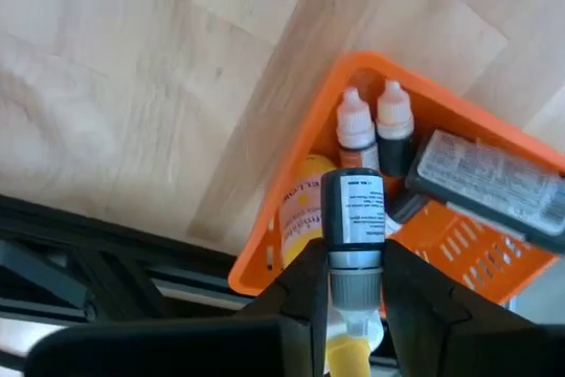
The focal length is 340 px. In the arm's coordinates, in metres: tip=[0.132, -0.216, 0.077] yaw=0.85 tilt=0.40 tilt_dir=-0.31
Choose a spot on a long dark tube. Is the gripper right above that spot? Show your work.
Long dark tube: pixel (519, 194)
Going straight down, the gripper lands at: (354, 250)
Offset right in the image: about 0.083 m
Offset up in the image: about -0.013 m, ignoring height (the point only appears above the landing spot because of the viewpoint)
Image right, in the arm's axes = (cos(yaw), sin(yaw)) = (cos(0.85), sin(0.85)) = (0.660, 0.751)
Image up, in the arm's axes = (-sin(yaw), cos(yaw)) = (-0.751, 0.660)
Move = offset right * image right + offset up * image up = 0.083 * (0.660, 0.751) + (-0.013) * (-0.751, 0.660) = (0.065, 0.054) m
Goal = tip + move = (0.132, -0.216) + (0.065, 0.054) = (0.197, -0.162) m
Length of the move = sqrt(0.065^2 + 0.054^2) = 0.085 m
Lined up (within 0.02 m)? 0.085 >= 0.02, so no
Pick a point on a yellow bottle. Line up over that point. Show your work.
Yellow bottle: pixel (303, 204)
Going straight down, the gripper lands at: (354, 250)
Offset right in the image: about -0.012 m
Offset up in the image: about -0.014 m, ignoring height (the point only appears above the landing spot because of the viewpoint)
Image right, in the arm's axes = (cos(yaw), sin(yaw)) = (cos(0.85), sin(0.85)) = (0.660, 0.751)
Image up, in the arm's axes = (-sin(yaw), cos(yaw)) = (-0.751, 0.660)
Move = offset right * image right + offset up * image up = -0.012 * (0.660, 0.751) + (-0.014) * (-0.751, 0.660) = (0.003, -0.018) m
Goal = tip + move = (0.132, -0.216) + (0.003, -0.018) = (0.135, -0.234) m
Length of the move = sqrt(0.003^2 + (-0.018)^2) = 0.018 m
Lined up already (within 0.02 m)? 0.018 < 0.02, so yes
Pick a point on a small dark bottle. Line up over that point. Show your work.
Small dark bottle: pixel (354, 226)
Going straight down, the gripper lands at: (354, 250)
Offset right in the image: about -0.002 m
Offset up in the image: about 0.016 m
Image right, in the arm's axes = (cos(yaw), sin(yaw)) = (cos(0.85), sin(0.85)) = (0.660, 0.751)
Image up, in the arm's axes = (-sin(yaw), cos(yaw)) = (-0.751, 0.660)
Move = offset right * image right + offset up * image up = -0.002 * (0.660, 0.751) + 0.016 * (-0.751, 0.660) = (-0.013, 0.009) m
Goal = tip + move = (0.132, -0.216) + (-0.013, 0.009) = (0.119, -0.207) m
Length of the move = sqrt((-0.013)^2 + 0.009^2) = 0.016 m
Lined up already (within 0.02 m)? 0.016 < 0.02, so yes
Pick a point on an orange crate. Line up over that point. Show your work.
Orange crate: pixel (469, 246)
Going straight down, the gripper lands at: (354, 250)
Offset right in the image: about 0.089 m
Offset up in the image: about -0.075 m
Image right, in the arm's axes = (cos(yaw), sin(yaw)) = (cos(0.85), sin(0.85)) = (0.660, 0.751)
Image up, in the arm's axes = (-sin(yaw), cos(yaw)) = (-0.751, 0.660)
Move = offset right * image right + offset up * image up = 0.089 * (0.660, 0.751) + (-0.075) * (-0.751, 0.660) = (0.115, 0.017) m
Goal = tip + move = (0.132, -0.216) + (0.115, 0.017) = (0.247, -0.199) m
Length of the move = sqrt(0.115^2 + 0.017^2) = 0.116 m
Lined up already (within 0.02 m)? 0.116 >= 0.02, so no
